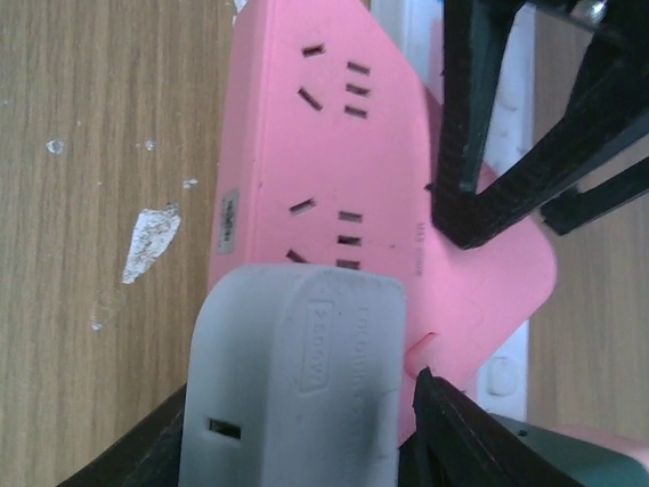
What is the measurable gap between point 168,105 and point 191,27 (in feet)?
0.103

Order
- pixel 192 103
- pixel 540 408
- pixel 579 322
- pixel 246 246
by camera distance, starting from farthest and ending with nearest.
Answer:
pixel 579 322 > pixel 540 408 > pixel 192 103 > pixel 246 246

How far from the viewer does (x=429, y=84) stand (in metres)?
0.178

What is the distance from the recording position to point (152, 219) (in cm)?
14.9

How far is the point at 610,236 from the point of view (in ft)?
0.965

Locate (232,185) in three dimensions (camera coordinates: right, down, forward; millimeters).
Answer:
(-23, -15, 112)

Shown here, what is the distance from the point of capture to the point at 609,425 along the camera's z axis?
0.276 metres

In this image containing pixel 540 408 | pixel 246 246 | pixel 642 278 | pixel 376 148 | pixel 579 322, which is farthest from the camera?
pixel 642 278

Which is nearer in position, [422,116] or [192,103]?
[422,116]

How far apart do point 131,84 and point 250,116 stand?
0.217 feet

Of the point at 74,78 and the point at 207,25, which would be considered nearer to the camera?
the point at 74,78

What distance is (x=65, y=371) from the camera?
13.2 centimetres

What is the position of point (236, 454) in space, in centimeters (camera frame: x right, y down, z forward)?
(-1.4, 3.4, 7.0)

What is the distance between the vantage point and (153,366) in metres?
0.145

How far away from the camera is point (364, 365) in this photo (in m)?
0.085

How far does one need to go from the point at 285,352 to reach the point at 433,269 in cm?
7.1

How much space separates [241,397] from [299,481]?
17 millimetres

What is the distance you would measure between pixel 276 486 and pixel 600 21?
101mm

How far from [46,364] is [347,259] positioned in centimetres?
9.5

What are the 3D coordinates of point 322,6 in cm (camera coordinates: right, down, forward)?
(-0.1, -6.3, 11.9)

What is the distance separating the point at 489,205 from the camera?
11.5 centimetres

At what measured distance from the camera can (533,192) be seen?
0.345ft

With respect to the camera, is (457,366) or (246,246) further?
(457,366)
